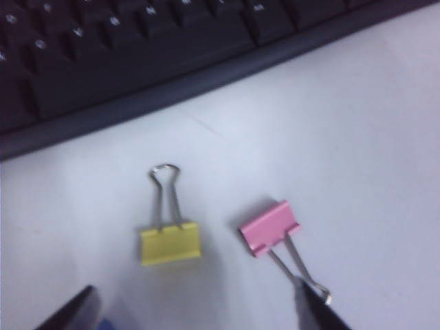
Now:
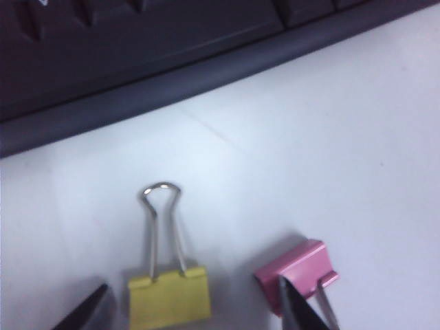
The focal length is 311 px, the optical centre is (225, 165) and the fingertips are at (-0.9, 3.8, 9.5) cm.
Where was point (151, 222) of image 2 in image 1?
[157, 192]
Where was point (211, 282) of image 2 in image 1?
[201, 233]
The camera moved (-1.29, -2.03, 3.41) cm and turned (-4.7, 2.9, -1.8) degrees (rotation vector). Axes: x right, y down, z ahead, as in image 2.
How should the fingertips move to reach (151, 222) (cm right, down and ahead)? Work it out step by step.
In image 1: (157, 192)
Lens distortion: small
Corrected for the turn = (157, 192) rotated by (4.7, -2.9, 1.8) degrees = (140, 164)
Disparity in y = 164 - 222 = -58 px
Pixels from centre = 164 - 165 = -1 px
Depth = (focal length * move down - pixels from centre * move ahead) / disparity = (311 * (-2.03) - (-1) * 3.41) / (-58) = (-631.33 - (-3.41)) / (-58) = -627.92 / (-58) = 10.8 cm
Right of the camera = (x - centre x) * depth / focal length = (151 - 225) * 10.8 / 311 = -2.6 cm
Down from the camera = (y - centre y) * depth / focal length = (222 - 165) * 10.8 / 311 = 2.0 cm
Offset = (right, down, depth) - fingertips = (-2.6, 2.0, 10.8) - (-0.9, 3.8, 9.5) = (-1.7, -1.8, 1.3) cm
Is that point where the fingertips would close? no
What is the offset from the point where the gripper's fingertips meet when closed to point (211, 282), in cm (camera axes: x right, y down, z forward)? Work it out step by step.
In image 1: (201, 233)
Lens distortion: small
Corrected for the turn = (201, 233) rotated by (4.7, -2.9, 1.8) degrees = (184, 206)
Disparity in y = 206 - 282 = -76 px
Pixels from centre = 206 - 165 = 41 px
Depth = (focal length * move down - pixels from centre * move ahead) / disparity = (311 * (-2.03) - 41 * 3.41) / (-76) = (-631.33 - 139.81) / (-76) = -771.14 / (-76) = 10.1 cm
Right of the camera = (x - centre x) * depth / focal length = (211 - 225) * 10.1 / 311 = -0.5 cm
Down from the camera = (y - centre y) * depth / focal length = (282 - 165) * 10.1 / 311 = 3.8 cm
Offset = (right, down, depth) - fingertips = (-0.5, 3.8, 10.1) - (-0.9, 3.8, 9.5) = (0.4, 0.0, 0.6) cm
Is that point where the fingertips would close? maybe
